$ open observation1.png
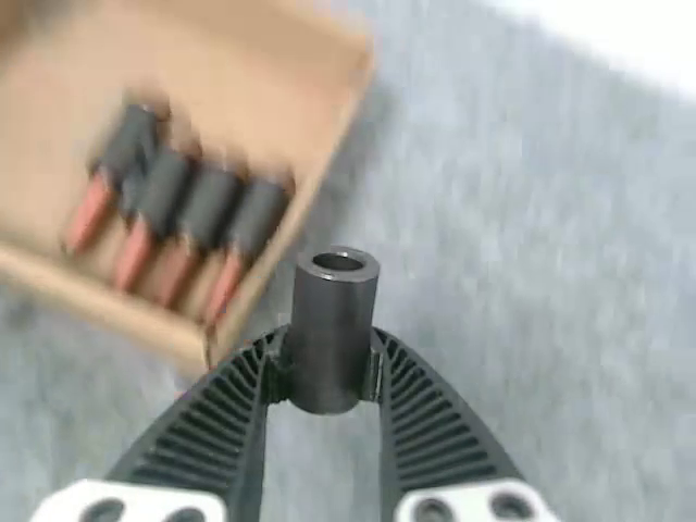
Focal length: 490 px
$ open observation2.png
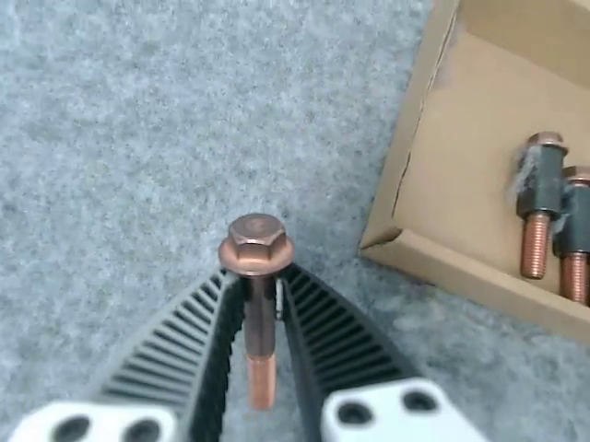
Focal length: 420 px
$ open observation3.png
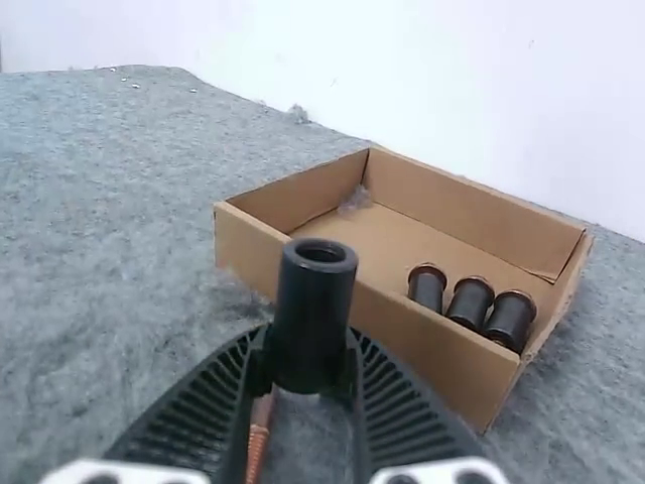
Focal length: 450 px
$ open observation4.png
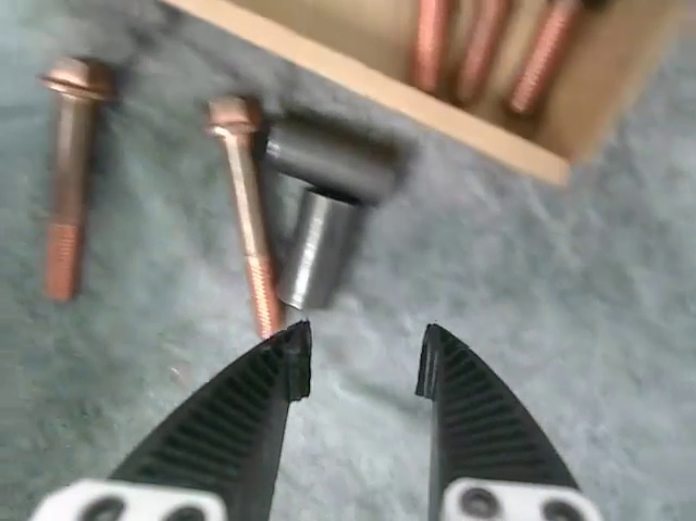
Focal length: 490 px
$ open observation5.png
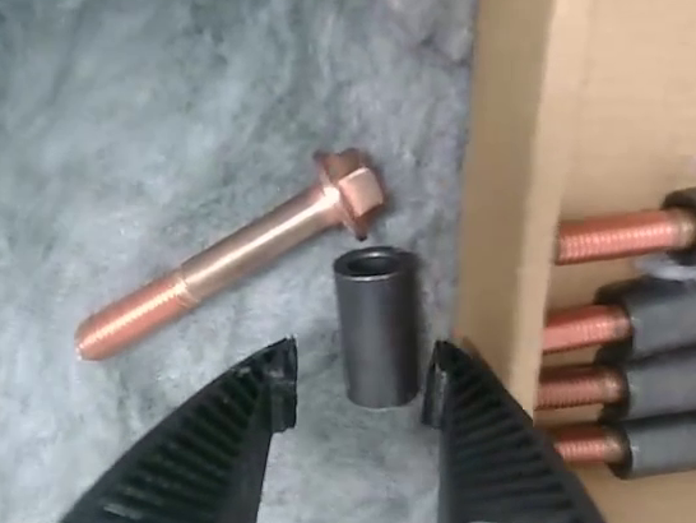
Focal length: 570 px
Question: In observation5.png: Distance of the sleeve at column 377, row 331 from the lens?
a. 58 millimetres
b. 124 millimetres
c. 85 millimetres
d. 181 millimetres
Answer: b

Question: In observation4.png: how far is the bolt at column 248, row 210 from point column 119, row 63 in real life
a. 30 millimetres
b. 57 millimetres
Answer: b

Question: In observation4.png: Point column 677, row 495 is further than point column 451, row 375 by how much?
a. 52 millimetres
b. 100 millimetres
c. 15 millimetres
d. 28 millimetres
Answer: a

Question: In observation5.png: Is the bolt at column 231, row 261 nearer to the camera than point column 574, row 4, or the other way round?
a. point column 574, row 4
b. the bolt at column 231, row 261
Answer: a

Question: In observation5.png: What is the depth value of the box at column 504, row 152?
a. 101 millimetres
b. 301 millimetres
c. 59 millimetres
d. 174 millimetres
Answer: a

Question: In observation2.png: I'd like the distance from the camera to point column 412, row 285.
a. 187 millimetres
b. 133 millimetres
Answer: a

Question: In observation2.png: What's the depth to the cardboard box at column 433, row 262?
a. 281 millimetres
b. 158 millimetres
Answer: b

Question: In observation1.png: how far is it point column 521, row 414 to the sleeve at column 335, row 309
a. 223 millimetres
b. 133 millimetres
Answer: b

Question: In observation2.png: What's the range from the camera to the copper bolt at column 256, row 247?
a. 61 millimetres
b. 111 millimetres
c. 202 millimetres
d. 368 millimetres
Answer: b

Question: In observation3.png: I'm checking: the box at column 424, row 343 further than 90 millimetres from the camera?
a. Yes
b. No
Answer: a

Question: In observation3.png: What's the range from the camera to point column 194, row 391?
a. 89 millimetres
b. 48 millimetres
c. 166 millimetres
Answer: a

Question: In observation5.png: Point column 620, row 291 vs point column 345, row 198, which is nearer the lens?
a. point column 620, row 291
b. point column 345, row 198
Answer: b

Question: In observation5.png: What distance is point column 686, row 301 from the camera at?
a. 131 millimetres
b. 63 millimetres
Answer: a

